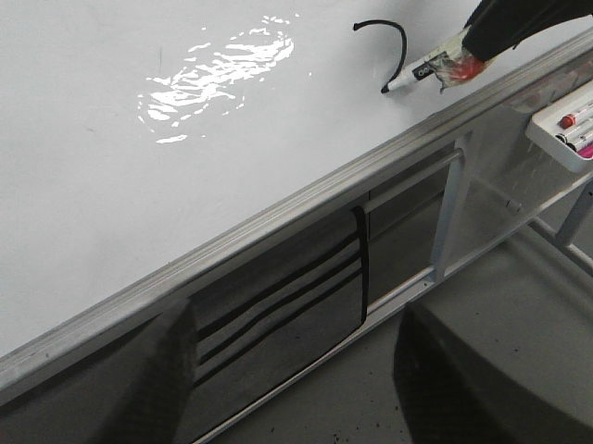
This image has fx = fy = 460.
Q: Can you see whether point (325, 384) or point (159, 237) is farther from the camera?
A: Point (325, 384).
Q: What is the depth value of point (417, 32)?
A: 35.8 centimetres.
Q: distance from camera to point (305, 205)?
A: 34.7 centimetres.
